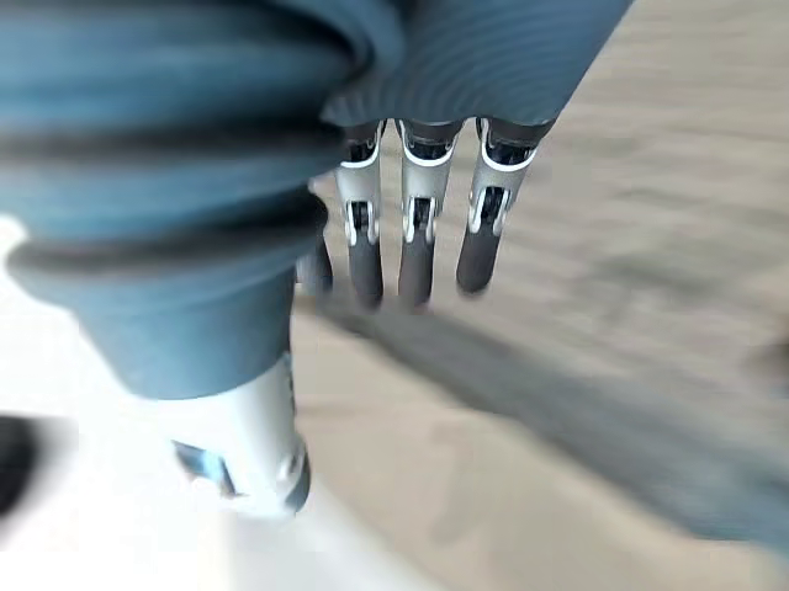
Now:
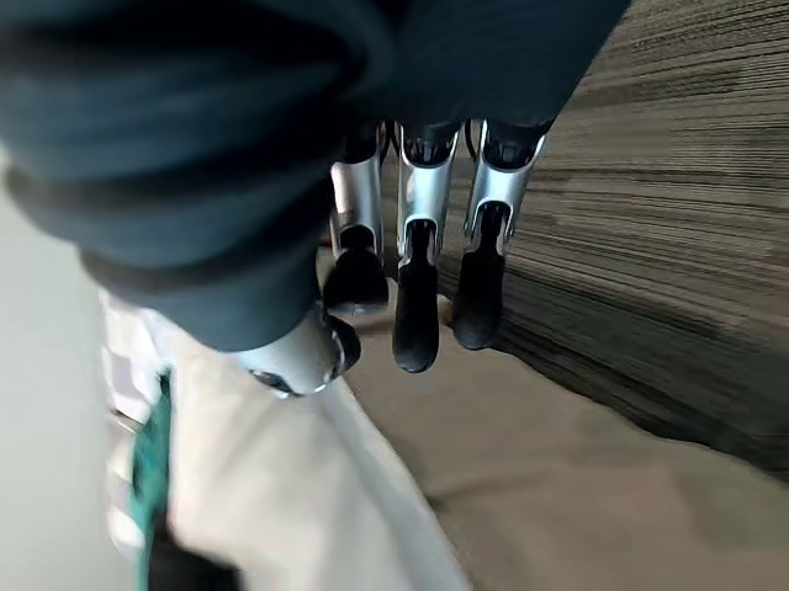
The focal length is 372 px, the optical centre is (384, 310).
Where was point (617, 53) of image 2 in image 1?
hidden
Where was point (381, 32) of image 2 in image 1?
on the gripper
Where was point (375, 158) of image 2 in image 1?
on the gripper
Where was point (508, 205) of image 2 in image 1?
on the gripper
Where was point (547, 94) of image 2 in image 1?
on the gripper
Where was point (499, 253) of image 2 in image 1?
moved
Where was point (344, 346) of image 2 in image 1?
on the gripper
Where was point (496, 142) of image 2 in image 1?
on the gripper
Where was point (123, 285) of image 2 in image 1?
on the gripper
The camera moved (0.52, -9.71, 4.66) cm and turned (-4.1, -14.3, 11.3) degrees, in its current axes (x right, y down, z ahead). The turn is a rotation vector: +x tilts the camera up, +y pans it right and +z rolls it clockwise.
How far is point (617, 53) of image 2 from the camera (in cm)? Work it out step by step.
Match in image 1: hidden, so can't triangulate
Depth ≈ 56.7 cm
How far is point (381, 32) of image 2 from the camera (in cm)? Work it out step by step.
Match in image 1: it moves with the camera, so can't triangulate
Depth ≈ 5.1 cm
